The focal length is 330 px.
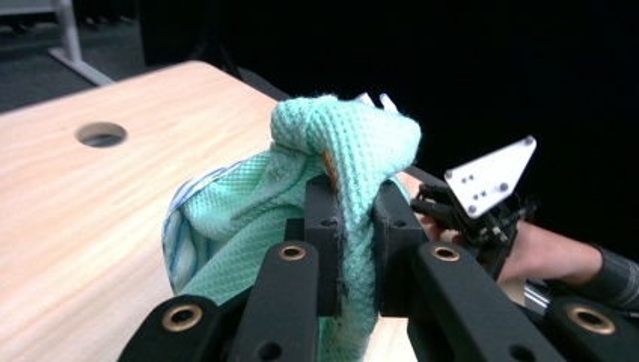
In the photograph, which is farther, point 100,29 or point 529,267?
point 100,29

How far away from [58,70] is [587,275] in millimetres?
1976

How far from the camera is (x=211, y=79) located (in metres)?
0.537

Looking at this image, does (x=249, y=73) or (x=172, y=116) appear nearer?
(x=172, y=116)

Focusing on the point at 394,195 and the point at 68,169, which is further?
the point at 68,169

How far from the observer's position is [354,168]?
93 mm

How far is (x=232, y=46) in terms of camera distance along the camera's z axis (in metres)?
1.415

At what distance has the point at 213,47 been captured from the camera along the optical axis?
58.86 inches

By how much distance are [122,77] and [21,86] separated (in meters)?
0.390

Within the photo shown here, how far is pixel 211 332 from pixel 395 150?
70 millimetres

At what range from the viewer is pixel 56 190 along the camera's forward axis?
306 millimetres

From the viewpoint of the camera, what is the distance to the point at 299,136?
0.341 feet

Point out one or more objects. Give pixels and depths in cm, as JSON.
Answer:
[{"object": "mint-green waffle-weave cloth", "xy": [332, 151], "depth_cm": 9.6}]

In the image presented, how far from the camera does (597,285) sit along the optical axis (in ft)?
1.119

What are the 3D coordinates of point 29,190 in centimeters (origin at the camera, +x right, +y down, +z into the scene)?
(-26.6, 0.9, 29.7)

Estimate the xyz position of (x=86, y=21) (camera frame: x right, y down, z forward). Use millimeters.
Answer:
(-1367, -935, 1903)

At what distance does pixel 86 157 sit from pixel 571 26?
90.7 centimetres

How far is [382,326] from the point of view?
12.04 inches
